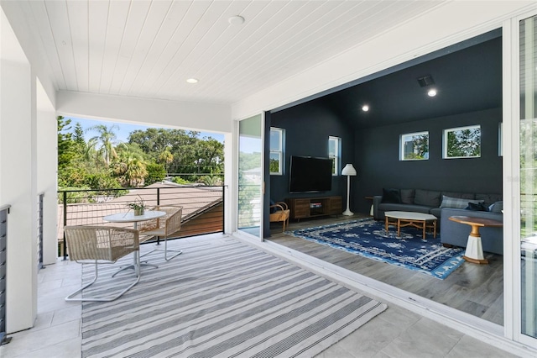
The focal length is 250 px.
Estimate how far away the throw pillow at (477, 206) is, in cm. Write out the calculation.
Edge pixels: (465, 208), (487, 210)
Real size ~ 37.6 cm
Size in pixels = sqrt((487 - 465)**2 + (210 - 208)**2) = 22 px
Depth = focal length * real size / size in pixels = 250 * 37.6 / 22 = 427.3 cm
